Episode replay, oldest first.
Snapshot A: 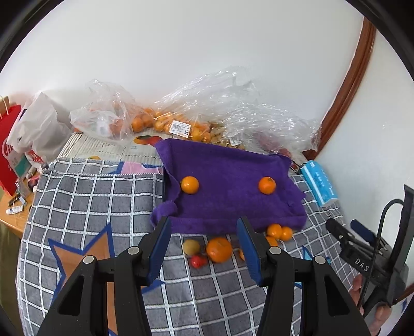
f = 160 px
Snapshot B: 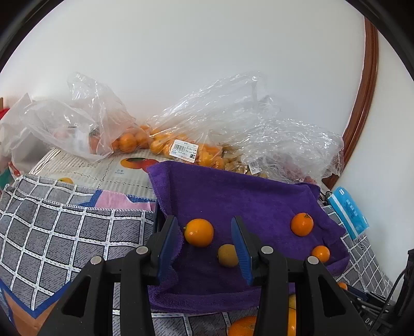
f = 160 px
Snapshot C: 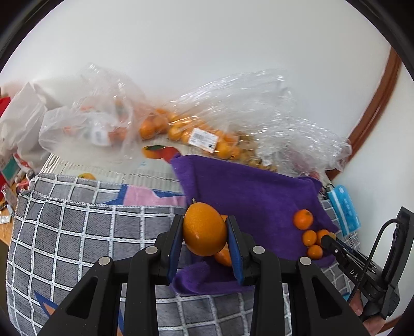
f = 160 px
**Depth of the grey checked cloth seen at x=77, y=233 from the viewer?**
15.2 centimetres

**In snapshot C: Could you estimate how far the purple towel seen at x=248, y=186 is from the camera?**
30.6 centimetres

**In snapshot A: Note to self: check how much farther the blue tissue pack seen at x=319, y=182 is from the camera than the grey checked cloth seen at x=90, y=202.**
17.6 centimetres

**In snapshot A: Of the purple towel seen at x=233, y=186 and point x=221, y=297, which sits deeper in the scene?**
the purple towel seen at x=233, y=186

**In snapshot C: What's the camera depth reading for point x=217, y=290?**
14.4 centimetres

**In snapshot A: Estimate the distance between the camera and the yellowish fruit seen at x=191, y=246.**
22.3 centimetres

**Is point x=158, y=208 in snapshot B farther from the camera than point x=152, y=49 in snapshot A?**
no

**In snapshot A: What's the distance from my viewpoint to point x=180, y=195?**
29.4 centimetres

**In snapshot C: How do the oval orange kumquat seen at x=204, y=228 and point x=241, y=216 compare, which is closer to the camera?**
the oval orange kumquat seen at x=204, y=228

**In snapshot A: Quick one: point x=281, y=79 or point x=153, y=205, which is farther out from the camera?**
point x=281, y=79

